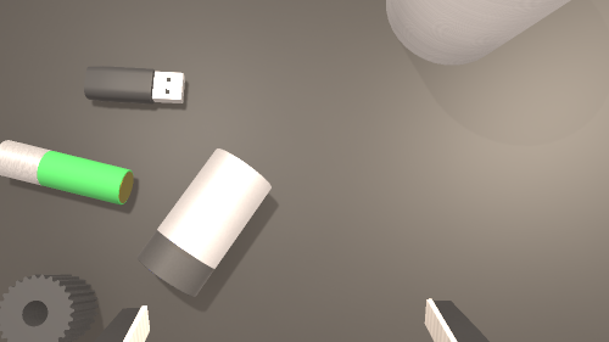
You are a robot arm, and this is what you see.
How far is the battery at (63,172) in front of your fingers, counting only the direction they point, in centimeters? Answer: 6.0
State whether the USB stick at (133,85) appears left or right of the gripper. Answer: left
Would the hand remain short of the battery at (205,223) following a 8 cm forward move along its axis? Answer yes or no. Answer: No
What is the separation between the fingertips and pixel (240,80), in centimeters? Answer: 11.1
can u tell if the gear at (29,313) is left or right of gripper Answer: left
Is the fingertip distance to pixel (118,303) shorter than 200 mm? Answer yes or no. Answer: Yes
